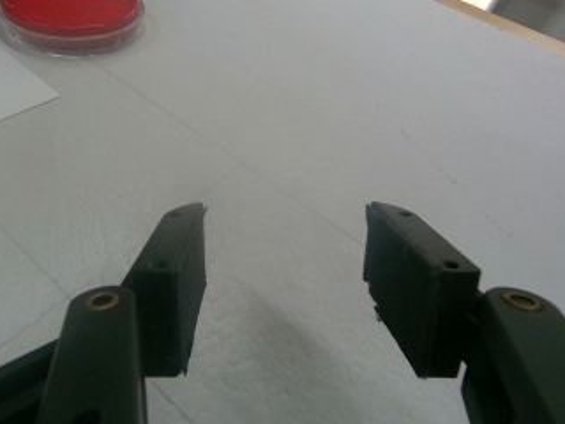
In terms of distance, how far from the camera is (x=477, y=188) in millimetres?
202

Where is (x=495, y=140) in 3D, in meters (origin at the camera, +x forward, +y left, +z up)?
(0.233, -0.123, 0.042)

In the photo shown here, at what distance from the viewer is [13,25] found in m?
0.192

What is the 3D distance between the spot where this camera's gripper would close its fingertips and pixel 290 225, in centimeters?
4.9

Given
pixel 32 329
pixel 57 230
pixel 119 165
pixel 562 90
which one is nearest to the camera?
pixel 32 329

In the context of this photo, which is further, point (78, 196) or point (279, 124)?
point (279, 124)

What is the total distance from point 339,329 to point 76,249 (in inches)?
3.87

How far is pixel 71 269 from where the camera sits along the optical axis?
0.128 metres

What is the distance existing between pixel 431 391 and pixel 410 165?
0.365 feet

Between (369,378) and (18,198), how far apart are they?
0.144m

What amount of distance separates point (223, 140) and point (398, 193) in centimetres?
8.7

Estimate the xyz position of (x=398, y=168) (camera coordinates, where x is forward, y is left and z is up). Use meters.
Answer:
(0.199, -0.058, 0.022)

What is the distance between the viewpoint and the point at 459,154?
0.712 feet

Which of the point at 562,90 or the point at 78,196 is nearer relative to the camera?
the point at 78,196

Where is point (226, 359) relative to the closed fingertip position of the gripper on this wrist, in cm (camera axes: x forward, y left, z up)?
(0.9, 1.8, -4.1)

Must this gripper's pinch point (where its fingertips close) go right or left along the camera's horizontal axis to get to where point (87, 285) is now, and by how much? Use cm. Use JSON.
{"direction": "left", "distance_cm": 6.6}

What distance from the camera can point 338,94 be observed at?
0.757 ft

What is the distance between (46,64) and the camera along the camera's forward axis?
19.4cm

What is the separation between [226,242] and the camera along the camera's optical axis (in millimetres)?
149

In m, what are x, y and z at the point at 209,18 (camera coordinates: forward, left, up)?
(0.259, 0.050, 0.133)

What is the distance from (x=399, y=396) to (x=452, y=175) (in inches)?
4.75

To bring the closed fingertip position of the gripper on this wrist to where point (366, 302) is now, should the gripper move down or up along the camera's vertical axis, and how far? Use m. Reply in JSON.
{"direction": "down", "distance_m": 0.027}

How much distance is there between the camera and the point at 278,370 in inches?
4.85

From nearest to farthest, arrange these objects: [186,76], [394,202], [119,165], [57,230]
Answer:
[57,230]
[119,165]
[394,202]
[186,76]

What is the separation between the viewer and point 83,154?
0.161m

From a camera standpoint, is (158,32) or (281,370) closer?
(281,370)

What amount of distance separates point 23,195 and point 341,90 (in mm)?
177
